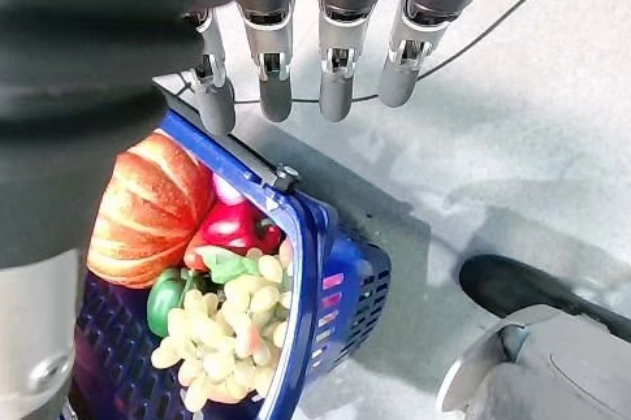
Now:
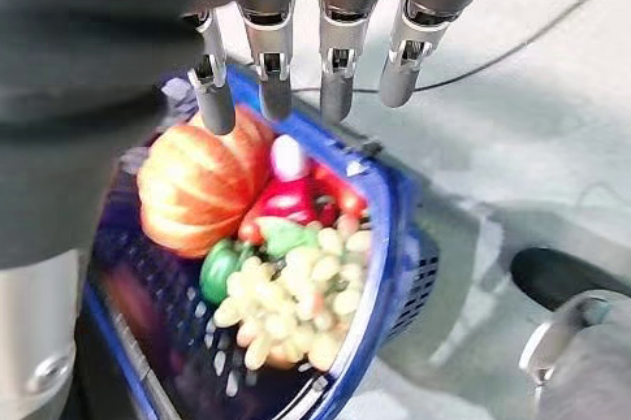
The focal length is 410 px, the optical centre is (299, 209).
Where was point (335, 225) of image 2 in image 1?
[277, 250]
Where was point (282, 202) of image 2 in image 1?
[224, 227]
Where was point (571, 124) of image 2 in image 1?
[512, 128]
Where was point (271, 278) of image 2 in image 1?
[212, 312]
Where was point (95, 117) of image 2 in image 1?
on the gripper
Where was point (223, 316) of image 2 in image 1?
[160, 358]
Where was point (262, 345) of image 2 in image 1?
[202, 385]
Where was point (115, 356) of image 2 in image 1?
hidden
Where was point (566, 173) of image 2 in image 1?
[510, 178]
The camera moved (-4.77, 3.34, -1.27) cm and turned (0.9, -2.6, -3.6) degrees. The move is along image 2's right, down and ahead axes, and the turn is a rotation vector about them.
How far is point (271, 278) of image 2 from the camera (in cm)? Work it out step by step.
In image 1: (212, 312)
Lens distortion: small
Without the rotation = (212, 312) rotated by (-0.9, 2.6, 3.6) degrees = (225, 313)
Shift in x = 225 - 271 = -46 px
Pixels from centre = 225 - 299 = -74 px
Depth = (focal length × move right - pixels from centre × move ahead) / shift = (410 × (-4.77) - (-74) × (-1.27)) / (-46) = (-1955.7 - 93.98) / (-46) = -2049.68 / (-46) = 44.6 cm
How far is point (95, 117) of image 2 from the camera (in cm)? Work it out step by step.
In image 1: it moves with the camera, so can't triangulate
Depth ≈ 4.9 cm
